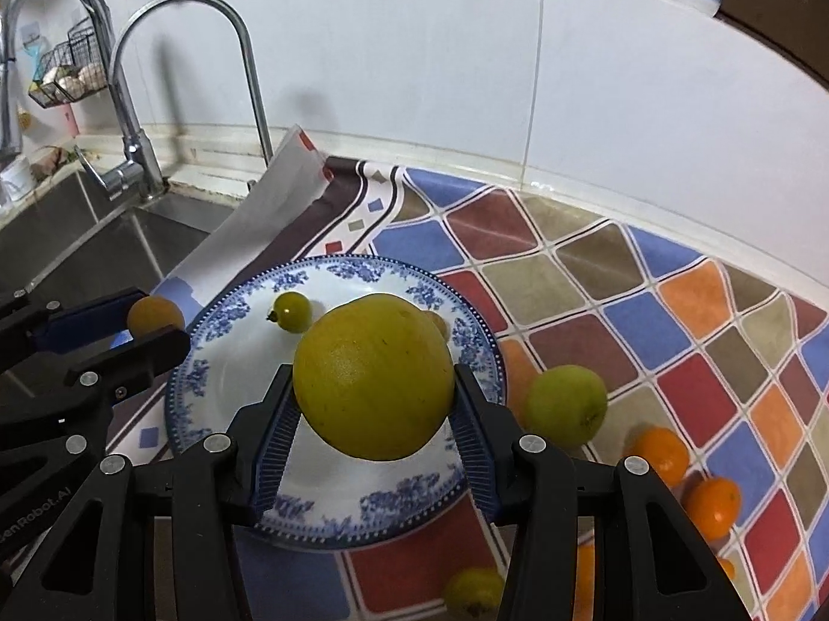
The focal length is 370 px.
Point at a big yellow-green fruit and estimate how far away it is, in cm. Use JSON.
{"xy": [373, 376], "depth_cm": 9.6}
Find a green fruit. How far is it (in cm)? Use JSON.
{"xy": [567, 405], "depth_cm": 16.5}
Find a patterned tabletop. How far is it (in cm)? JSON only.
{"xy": [639, 280], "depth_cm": 27.4}
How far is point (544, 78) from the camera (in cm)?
25.4
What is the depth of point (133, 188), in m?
0.51
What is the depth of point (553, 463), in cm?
6.7
